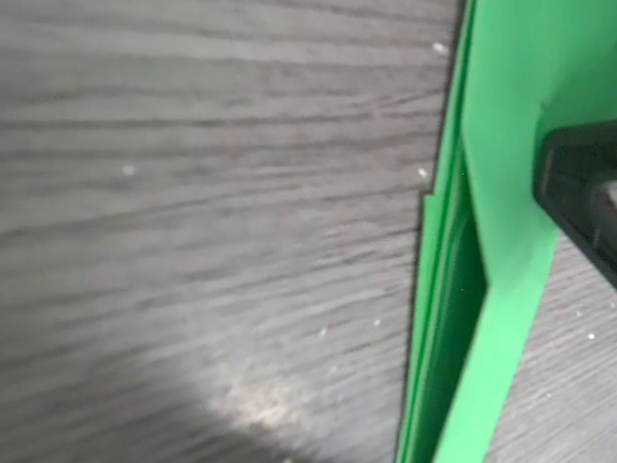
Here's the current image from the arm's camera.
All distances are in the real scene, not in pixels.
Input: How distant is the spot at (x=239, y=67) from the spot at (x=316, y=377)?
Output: 4.4 cm.
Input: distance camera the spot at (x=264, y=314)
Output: 7.5 cm.
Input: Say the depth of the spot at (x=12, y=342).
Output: 6.0 cm.
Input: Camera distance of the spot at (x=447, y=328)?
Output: 9.3 cm.
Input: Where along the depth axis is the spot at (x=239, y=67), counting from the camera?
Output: 6.8 cm.
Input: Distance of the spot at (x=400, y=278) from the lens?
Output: 8.7 cm.
